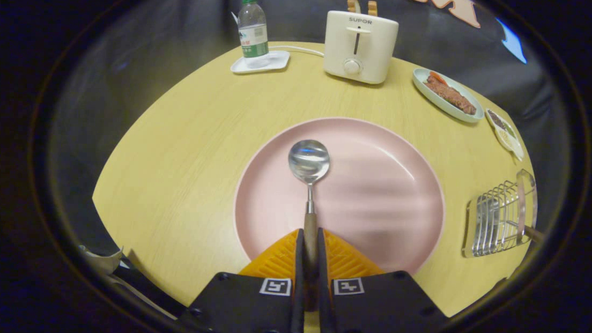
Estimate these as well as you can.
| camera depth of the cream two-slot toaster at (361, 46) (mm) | 210 |
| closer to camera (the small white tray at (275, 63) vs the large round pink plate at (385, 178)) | large round pink plate |
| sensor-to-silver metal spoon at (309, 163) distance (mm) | 179 |
